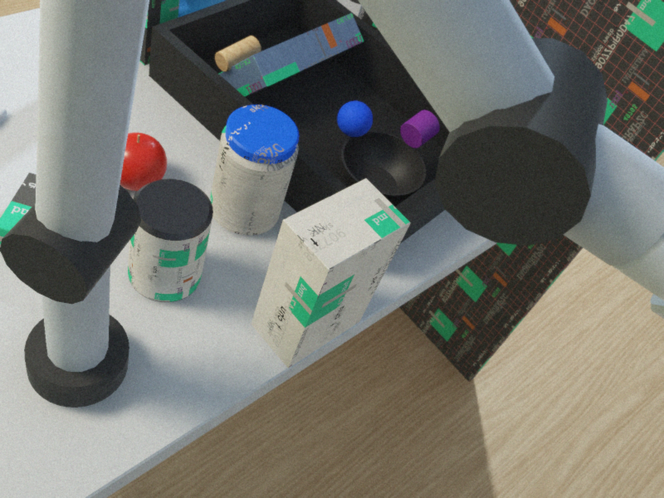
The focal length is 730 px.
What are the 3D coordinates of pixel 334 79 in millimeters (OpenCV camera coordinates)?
(4, -236, 1018)

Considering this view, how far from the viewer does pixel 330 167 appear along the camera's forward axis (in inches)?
35.85

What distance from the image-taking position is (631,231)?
32.9 centimetres

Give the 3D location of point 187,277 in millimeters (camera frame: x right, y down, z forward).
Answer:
(-141, 28, 713)

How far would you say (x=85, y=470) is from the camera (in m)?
0.620

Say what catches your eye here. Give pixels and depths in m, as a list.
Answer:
- bowl (383,164): 0.926 m
- box (293,56): 0.898 m

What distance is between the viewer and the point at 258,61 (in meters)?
0.865

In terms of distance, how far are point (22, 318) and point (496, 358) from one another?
4.823ft

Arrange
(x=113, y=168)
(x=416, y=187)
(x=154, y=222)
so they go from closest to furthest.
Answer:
(x=113, y=168)
(x=154, y=222)
(x=416, y=187)

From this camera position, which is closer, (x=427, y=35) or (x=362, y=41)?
(x=427, y=35)

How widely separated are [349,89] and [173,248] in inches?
17.51

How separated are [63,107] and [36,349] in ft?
1.022

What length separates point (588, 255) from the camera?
2278 millimetres

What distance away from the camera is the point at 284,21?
1052mm

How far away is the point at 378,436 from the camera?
5.658 ft

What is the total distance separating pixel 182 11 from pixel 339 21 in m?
0.233

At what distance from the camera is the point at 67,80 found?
0.381 metres

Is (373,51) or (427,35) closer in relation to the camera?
(427,35)
